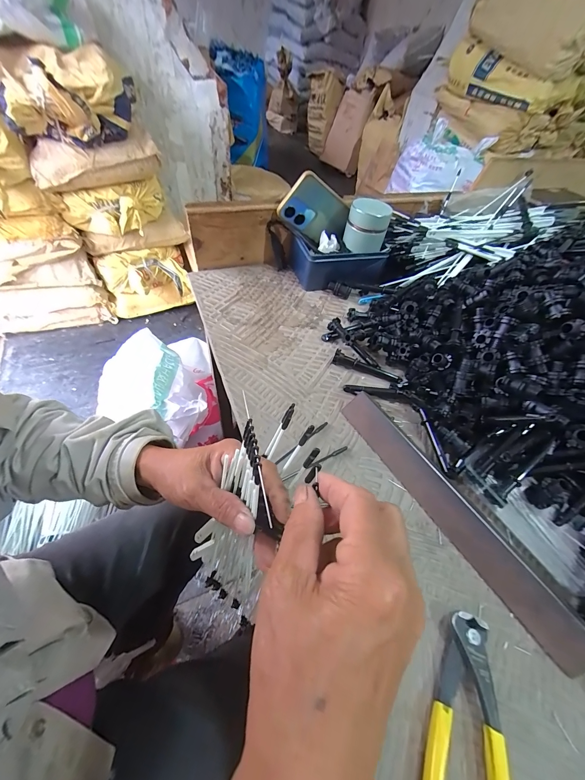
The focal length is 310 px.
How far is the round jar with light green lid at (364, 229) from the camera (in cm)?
48.6
